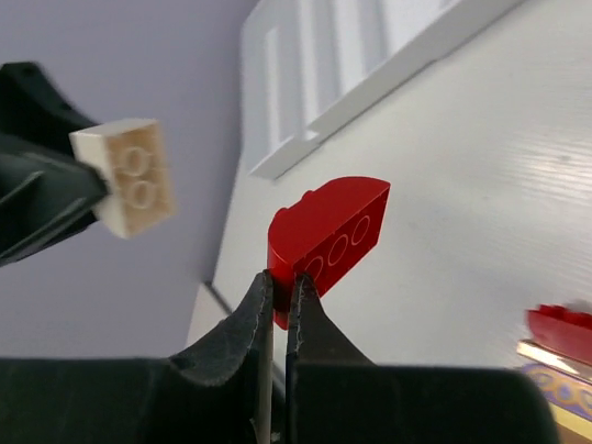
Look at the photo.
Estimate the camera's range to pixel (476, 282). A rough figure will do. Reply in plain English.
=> I'd estimate 32 cm.
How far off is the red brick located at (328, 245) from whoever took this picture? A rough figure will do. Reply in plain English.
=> Looks like 15 cm.
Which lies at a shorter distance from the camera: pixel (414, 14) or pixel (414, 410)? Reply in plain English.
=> Pixel (414, 410) is the nearer one.
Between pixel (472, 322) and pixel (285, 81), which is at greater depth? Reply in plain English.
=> Pixel (285, 81) is the farther one.
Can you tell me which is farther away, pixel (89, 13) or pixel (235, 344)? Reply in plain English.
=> The farther one is pixel (89, 13).
